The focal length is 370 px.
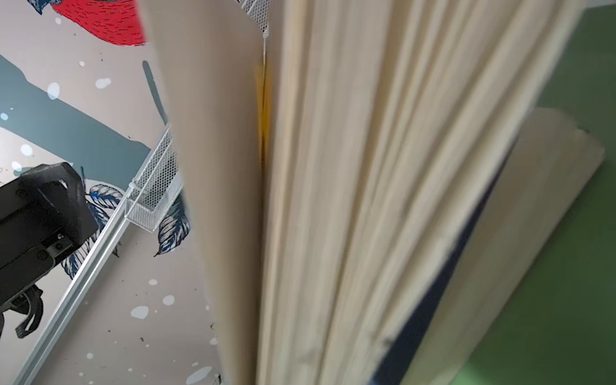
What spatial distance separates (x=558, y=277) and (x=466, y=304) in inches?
1.28

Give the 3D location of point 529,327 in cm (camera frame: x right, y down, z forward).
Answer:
(7.6, 4.4, 13.4)

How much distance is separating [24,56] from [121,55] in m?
0.14

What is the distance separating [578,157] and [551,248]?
0.101ft

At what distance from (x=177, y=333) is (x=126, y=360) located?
0.12 m

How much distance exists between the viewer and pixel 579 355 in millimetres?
121

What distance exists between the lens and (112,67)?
0.59 m

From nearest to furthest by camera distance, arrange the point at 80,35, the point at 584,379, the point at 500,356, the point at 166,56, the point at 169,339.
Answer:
1. the point at 166,56
2. the point at 584,379
3. the point at 500,356
4. the point at 80,35
5. the point at 169,339

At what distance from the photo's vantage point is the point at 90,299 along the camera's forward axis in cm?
66.5

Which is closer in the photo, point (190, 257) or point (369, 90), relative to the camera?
point (369, 90)

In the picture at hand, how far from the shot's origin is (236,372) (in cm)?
5.8

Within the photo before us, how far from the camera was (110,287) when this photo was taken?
67.3 cm

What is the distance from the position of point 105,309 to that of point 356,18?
785mm

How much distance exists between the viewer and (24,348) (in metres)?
0.64

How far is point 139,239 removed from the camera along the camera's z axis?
26.38 inches

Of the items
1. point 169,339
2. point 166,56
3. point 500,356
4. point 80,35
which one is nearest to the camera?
point 166,56

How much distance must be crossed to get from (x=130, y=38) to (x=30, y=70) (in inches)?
6.34

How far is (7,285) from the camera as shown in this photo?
0.777 feet

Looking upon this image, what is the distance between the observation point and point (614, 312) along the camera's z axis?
0.393 ft

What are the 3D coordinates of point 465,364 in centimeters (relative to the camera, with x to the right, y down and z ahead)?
(5.9, 6.1, 14.3)

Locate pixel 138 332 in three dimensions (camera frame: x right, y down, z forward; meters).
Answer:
(-0.353, 0.271, 0.718)

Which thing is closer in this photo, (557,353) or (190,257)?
(557,353)

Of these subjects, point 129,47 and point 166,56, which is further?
point 129,47
